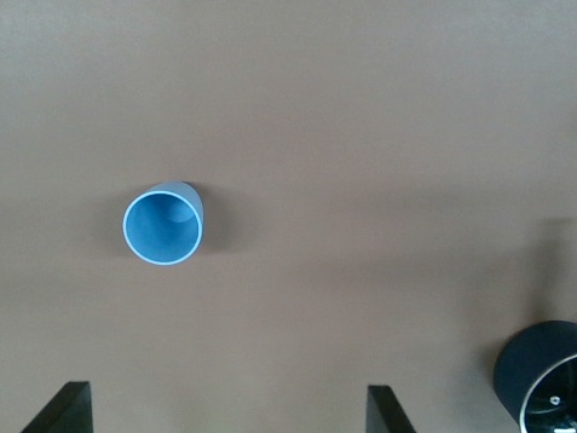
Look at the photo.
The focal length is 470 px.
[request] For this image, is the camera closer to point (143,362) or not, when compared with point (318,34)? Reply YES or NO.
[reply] NO.
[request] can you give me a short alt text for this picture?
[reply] blue cup and dark container on a plain surface, seen from above
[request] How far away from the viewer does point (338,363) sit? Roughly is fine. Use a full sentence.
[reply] Point (338,363) has a depth from the camera of 65 cm.
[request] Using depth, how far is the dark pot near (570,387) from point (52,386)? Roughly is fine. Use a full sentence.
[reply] The distance of the dark pot near (570,387) from point (52,386) is about 68 cm.
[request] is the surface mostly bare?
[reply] yes, mostly bare
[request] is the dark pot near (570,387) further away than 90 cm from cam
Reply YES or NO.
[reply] NO.
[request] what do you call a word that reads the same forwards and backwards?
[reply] it's called a palindrome, like 'level'.
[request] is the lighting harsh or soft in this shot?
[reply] it's fairly soft and dim, with blurry-edged shadows on the surface.
